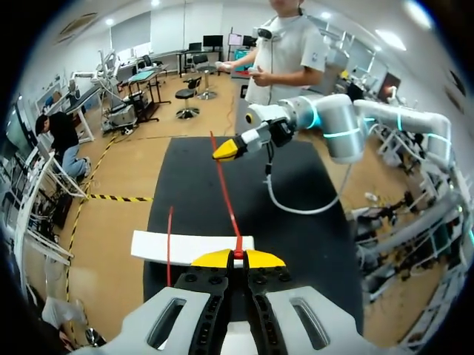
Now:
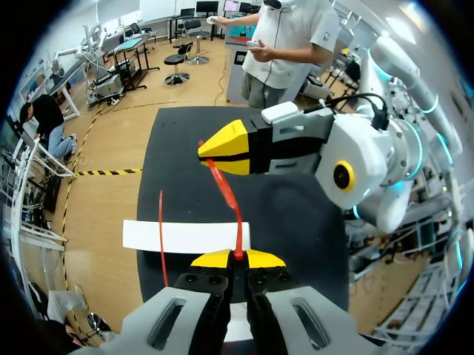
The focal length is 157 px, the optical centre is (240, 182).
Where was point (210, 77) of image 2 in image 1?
[219, 112]
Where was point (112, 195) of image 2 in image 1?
[122, 220]
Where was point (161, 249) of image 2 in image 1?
[167, 259]
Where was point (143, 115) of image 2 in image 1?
[155, 147]
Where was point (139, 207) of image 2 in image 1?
[150, 222]
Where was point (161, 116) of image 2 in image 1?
[173, 144]
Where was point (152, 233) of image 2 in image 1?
[160, 243]
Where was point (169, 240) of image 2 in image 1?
[176, 251]
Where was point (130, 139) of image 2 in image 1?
[143, 168]
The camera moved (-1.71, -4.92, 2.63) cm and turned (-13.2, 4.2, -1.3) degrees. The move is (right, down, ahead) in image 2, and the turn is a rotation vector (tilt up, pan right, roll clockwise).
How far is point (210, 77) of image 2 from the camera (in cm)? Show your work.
Same point in image 1: (219, 112)
Lens distortion: too large to triangulate
Depth ≈ 188.1 cm
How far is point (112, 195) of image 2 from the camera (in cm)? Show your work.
Same point in image 1: (122, 220)
Lens distortion: too large to triangulate
Depth ≈ 105.3 cm
